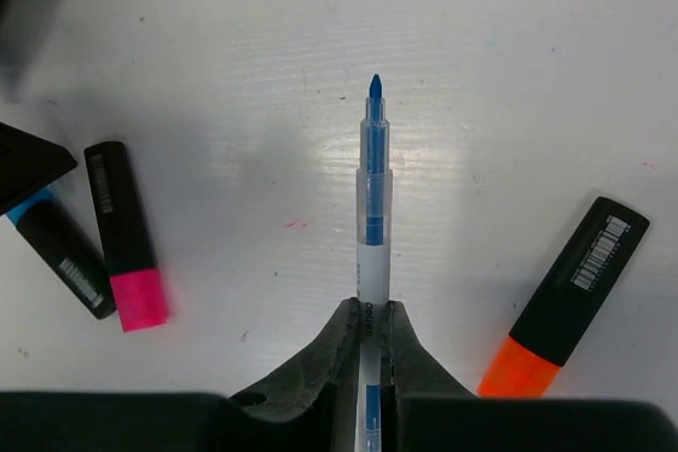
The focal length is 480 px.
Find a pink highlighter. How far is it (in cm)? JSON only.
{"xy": [127, 256], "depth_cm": 25.7}
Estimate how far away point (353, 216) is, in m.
0.236
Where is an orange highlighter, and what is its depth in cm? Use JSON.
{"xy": [562, 299], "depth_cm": 20.4}
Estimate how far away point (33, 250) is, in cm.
29.1
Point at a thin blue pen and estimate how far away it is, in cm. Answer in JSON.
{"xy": [375, 196], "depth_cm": 13.2}
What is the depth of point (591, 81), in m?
0.202
